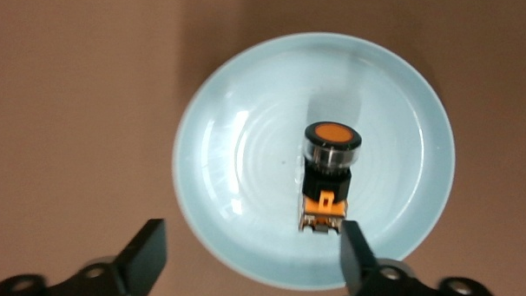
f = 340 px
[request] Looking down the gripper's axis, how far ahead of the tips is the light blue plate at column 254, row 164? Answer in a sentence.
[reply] In the gripper's forward direction, the gap from the tips to the light blue plate at column 254, row 164 measures 7.4 cm.
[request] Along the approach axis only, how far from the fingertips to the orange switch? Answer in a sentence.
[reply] Counting only the direction the gripper points, the orange switch is ahead of the jaw tips by 3.7 cm.
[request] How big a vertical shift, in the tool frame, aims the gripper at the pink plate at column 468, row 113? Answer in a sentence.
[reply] I don't see the pink plate anywhere in the frame.
